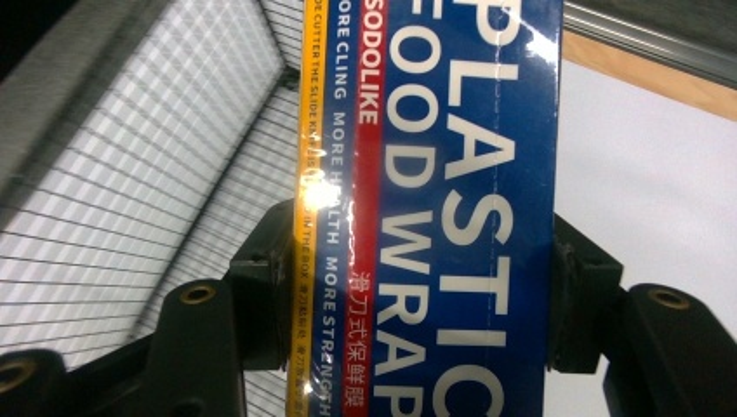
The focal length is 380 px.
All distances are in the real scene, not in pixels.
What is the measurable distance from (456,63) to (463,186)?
22 millimetres

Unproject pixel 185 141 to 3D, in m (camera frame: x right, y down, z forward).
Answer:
(-0.135, -0.049, 0.278)

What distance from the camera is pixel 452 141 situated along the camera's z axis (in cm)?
6.8

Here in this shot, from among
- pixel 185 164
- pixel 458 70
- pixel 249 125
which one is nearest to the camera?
pixel 458 70

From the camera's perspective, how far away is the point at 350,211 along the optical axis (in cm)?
7.0

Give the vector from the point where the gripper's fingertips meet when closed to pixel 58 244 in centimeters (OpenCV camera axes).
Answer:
(-18.6, 1.4, 10.3)

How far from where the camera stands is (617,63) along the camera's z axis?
36.3 cm

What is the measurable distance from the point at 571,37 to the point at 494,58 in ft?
1.242

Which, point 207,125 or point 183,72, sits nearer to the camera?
point 183,72

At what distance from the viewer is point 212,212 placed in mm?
329

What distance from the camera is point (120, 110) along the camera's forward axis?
0.218m

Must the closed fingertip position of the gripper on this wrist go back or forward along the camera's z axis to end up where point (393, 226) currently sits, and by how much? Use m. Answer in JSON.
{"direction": "back", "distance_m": 0.045}

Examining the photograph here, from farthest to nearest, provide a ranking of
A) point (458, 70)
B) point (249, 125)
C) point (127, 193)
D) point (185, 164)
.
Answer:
point (249, 125)
point (185, 164)
point (127, 193)
point (458, 70)

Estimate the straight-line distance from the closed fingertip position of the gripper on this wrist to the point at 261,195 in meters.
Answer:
0.243

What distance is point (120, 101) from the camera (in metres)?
0.215

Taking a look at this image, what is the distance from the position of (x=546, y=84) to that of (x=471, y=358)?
5.3cm

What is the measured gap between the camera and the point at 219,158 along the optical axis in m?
0.326

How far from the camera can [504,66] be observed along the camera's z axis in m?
0.069

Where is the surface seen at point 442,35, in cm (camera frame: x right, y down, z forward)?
(1.3, -3.0, 6.6)

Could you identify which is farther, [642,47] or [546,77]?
[642,47]

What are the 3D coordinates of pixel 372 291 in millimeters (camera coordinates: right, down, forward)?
(1, 15, 68)

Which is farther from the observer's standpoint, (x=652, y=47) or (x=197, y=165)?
(x=652, y=47)

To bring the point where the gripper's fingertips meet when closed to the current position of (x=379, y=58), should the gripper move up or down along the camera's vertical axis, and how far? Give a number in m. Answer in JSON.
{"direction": "up", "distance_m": 0.033}

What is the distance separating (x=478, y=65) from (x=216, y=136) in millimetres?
284

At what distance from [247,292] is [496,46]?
2.43 inches

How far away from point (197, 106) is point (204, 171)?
6.0cm

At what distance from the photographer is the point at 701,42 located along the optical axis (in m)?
0.360
